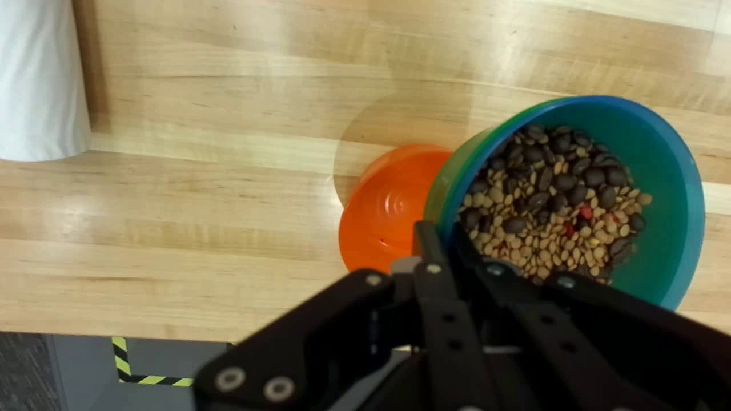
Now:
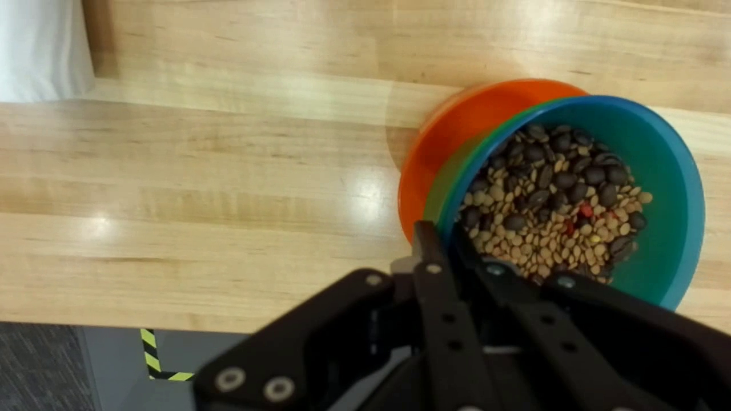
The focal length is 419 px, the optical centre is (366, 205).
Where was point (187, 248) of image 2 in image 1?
[164, 269]
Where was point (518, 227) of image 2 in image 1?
moved
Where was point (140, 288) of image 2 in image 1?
[122, 303]
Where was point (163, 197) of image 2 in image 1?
[145, 228]
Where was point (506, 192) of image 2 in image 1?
moved
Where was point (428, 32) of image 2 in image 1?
[365, 105]
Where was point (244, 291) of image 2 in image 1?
[214, 306]
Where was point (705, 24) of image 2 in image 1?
hidden
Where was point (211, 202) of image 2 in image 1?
[186, 232]
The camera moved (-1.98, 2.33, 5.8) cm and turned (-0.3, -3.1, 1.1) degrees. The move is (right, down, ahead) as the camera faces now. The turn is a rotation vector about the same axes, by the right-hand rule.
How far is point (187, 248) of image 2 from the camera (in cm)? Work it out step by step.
Match in image 1: (164, 269)
Lens distortion: small
Without the rotation = (164, 269) rotated by (0.3, 3.1, -1.1) degrees = (193, 269)
Shift in y = 269 - 248 = 21 px
Pixels from centre = 269 - 205 = 64 px
Depth = (focal length * move down - pixels from centre * move ahead) / shift = (419 * 2.33 - 64 * 5.8) / 21 = (976.27 - 371.2) / 21 = 605.07 / 21 = 28.8 cm
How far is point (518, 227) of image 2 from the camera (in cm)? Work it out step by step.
Match in image 1: it moved, so can't triangulate
Estimated depth: about 20.3 cm
